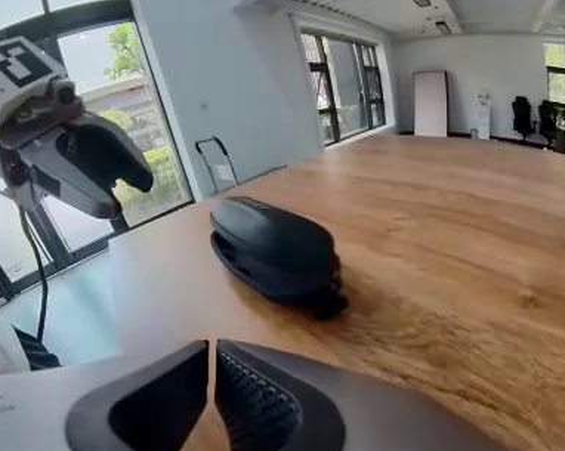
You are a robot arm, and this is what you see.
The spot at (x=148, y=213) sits 236cm from the camera.
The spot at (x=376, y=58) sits 452cm from the camera.
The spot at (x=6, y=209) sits 113cm from the camera.
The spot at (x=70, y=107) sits 13cm from the camera.
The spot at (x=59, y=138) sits 12cm from the camera.
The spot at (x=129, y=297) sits 21cm from the camera.
